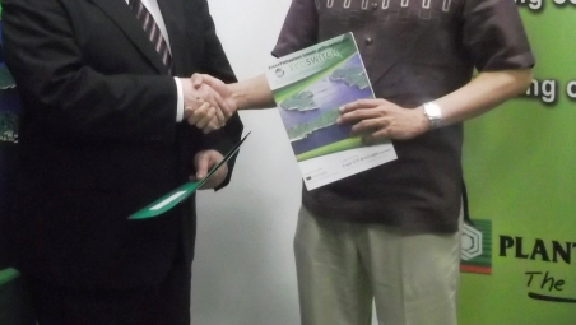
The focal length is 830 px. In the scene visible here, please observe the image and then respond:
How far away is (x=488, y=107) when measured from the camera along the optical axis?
2097 mm

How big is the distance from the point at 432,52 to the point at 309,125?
0.36 m

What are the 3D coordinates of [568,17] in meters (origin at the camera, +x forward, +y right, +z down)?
(2.40, 0.80, -0.42)

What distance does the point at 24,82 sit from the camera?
6.54ft

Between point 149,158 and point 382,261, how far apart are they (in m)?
0.65

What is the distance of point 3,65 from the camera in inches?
90.7

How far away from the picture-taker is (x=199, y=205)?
2952 millimetres

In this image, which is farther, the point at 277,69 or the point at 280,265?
the point at 280,265

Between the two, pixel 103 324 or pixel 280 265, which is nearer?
pixel 103 324

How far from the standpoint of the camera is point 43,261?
210 centimetres

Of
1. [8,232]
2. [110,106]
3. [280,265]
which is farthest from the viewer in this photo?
[280,265]

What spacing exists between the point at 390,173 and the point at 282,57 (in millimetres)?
398

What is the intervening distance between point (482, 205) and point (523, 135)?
0.24 metres

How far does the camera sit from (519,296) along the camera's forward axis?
2.58m

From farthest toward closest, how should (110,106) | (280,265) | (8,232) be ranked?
(280,265), (8,232), (110,106)

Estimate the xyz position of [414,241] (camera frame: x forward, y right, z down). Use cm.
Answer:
(211, 31, 19)

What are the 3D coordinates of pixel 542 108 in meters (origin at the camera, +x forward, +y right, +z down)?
(2.47, 0.74, -0.16)

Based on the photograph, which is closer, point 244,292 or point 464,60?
point 464,60

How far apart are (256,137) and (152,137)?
83 cm

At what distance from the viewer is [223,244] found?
9.66 feet

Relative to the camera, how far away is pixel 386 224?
2.12 m

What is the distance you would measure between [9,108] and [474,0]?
1.31 metres

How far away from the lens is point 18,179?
221 cm
